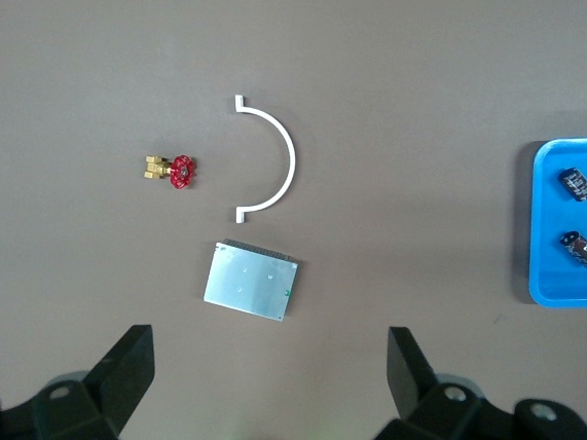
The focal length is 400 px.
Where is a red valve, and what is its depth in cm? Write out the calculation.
Location: (173, 170)
Endpoints: (182, 155), (182, 188)
Size in the image = 188 - 155 = 33 px
Actual size ~ 5.0 cm
Distance = focal length * actual size / size in the image = 400 * 5.0 / 33 = 60.6 cm
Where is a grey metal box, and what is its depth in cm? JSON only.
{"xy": [251, 280], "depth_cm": 62.3}
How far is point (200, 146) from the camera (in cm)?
63.5
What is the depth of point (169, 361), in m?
0.681
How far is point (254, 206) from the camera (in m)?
0.645
